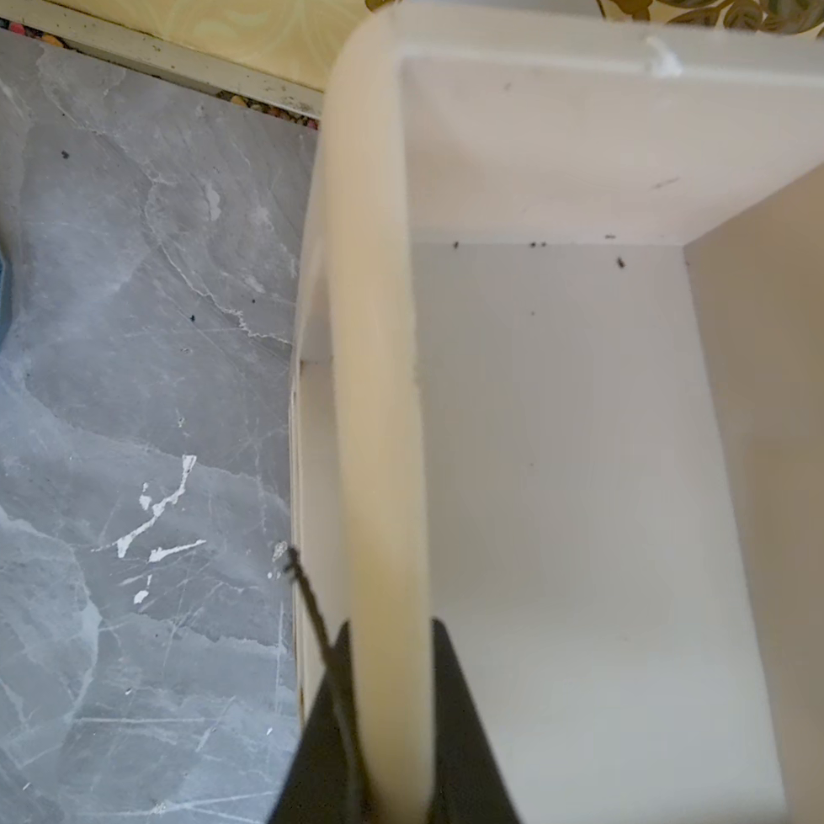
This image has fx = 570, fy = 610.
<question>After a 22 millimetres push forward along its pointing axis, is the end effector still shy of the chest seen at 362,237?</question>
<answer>No.</answer>
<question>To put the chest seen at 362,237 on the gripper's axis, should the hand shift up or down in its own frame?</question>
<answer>Up.</answer>
